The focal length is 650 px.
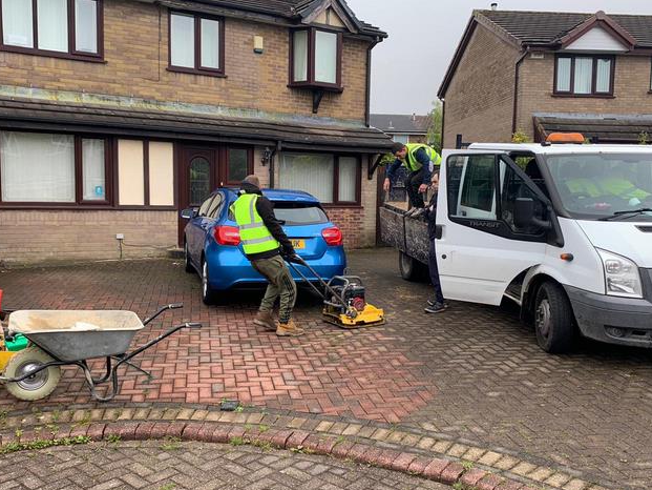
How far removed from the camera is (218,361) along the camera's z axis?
247 inches

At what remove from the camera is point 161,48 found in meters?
14.4

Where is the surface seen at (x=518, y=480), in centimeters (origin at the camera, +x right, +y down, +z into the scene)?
(116, 142, 392)

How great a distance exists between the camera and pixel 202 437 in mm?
4500

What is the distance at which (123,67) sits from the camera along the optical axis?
45.8ft

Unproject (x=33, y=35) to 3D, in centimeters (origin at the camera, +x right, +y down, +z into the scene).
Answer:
(-588, -420, 1300)

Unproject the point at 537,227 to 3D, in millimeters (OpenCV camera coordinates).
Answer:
(2156, -175, 6697)

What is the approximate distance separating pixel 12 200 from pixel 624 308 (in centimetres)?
1126

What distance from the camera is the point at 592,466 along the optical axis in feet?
13.5

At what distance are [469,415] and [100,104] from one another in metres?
11.2

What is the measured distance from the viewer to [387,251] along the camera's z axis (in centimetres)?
1598

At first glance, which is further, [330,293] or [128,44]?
[128,44]

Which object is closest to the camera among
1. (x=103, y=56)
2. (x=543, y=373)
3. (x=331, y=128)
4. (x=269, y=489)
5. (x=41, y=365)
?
(x=269, y=489)

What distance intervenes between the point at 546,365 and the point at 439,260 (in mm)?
2211

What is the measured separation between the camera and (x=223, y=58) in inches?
598

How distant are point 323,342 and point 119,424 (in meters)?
2.84

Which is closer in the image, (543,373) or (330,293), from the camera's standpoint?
(543,373)

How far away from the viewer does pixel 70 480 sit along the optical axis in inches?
152

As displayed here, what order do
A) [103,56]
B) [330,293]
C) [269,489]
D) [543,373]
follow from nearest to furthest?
[269,489] < [543,373] < [330,293] < [103,56]

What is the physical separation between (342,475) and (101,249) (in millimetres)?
10566

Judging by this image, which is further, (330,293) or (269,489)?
(330,293)

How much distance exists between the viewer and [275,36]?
15848mm

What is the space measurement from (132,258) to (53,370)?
896 cm
